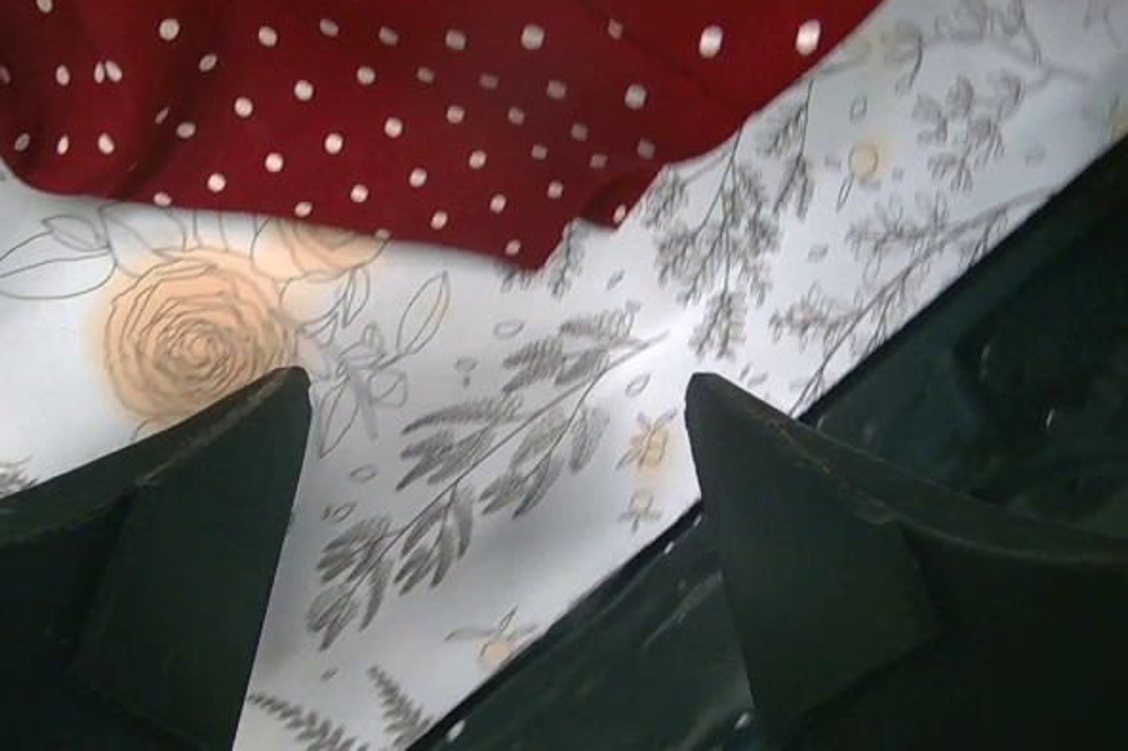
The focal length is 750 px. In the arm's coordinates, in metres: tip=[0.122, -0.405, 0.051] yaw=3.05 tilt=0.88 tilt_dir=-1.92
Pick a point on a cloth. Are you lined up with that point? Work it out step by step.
Cloth: at (338, 44)
Going straight down, the gripper lands at: (462, 372)
Error right in the image ≈ -0.031 m
Error up in the image ≈ 0.062 m
Image right, in the arm's axes = (cos(yaw), sin(yaw)) = (cos(3.05), sin(3.05)) = (-0.996, 0.091)
Image up, in the arm's axes = (-sin(yaw), cos(yaw)) = (-0.091, -0.996)
Move = error right × image right + error up × image up = -0.031 × (-0.996, 0.091) + 0.062 × (-0.091, -0.996) = (0.025, -0.065) m
Goal = tip + move = (0.122, -0.405) + (0.025, -0.065) = (0.147, -0.470) m
Length of the move = √(0.025² + (-0.065)²) = 0.070 m
Lined up (within 0.02 m)? 0.070 ≥ 0.02, so no
